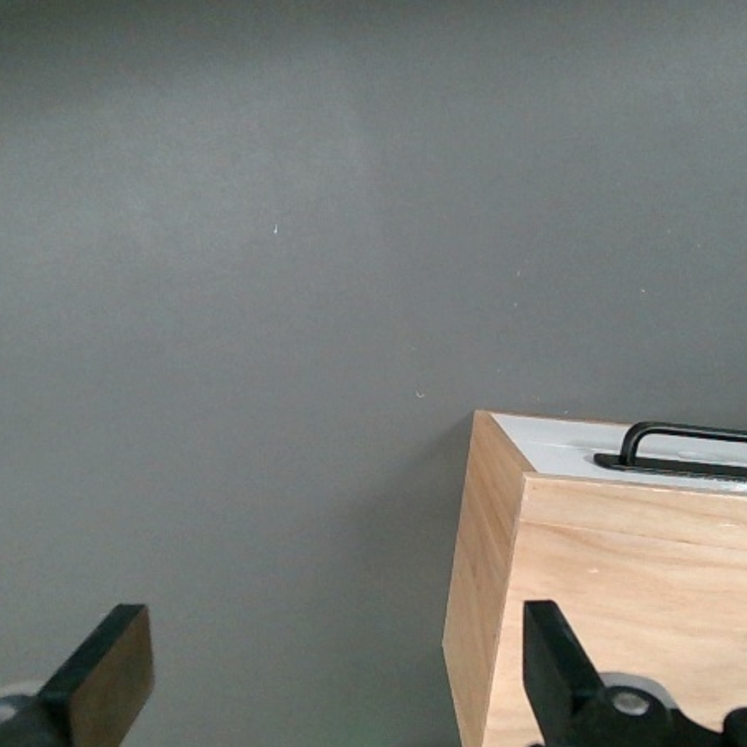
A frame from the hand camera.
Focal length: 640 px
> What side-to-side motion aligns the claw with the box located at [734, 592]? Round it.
25cm right.
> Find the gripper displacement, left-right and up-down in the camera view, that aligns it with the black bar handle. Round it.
24cm right, 1cm up.
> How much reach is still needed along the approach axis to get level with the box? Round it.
26cm.
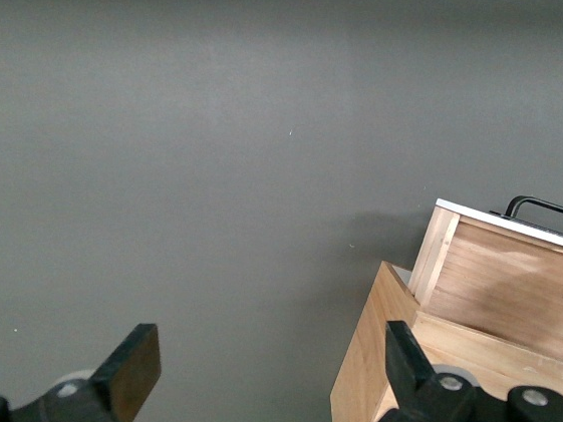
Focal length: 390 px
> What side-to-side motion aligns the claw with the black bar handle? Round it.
27cm right.
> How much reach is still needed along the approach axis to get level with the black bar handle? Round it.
30cm.
